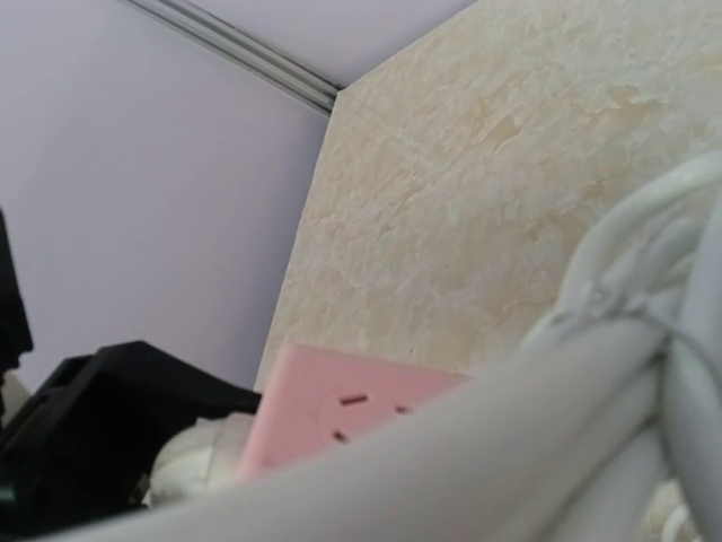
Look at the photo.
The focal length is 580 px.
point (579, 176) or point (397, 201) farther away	point (397, 201)
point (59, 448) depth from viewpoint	15.8 cm
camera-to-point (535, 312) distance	36.0 cm
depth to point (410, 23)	63.5 cm
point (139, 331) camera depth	63.4 cm
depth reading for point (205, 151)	71.0 cm
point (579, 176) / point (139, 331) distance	49.6 cm
